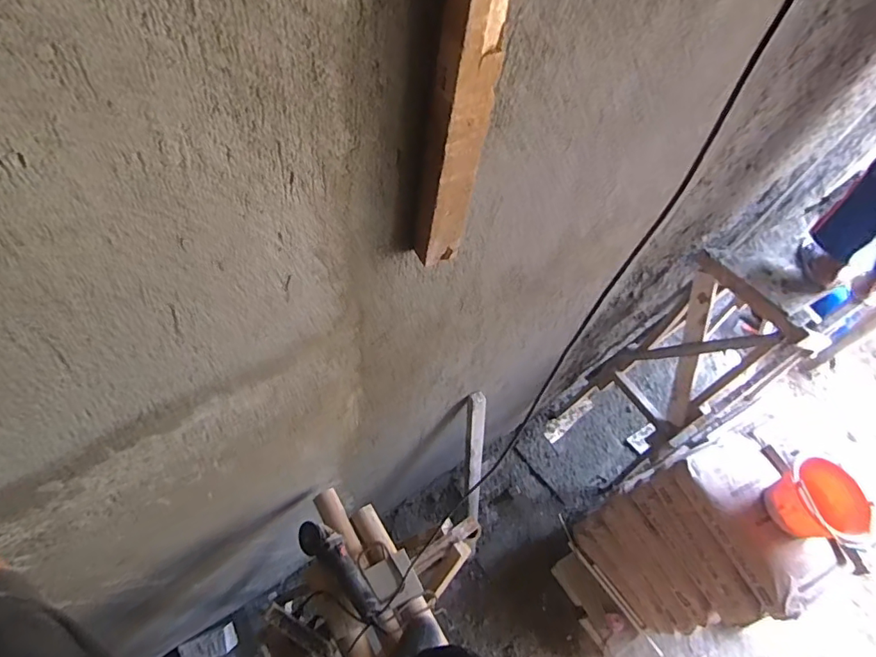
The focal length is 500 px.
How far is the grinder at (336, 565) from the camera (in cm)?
128.6
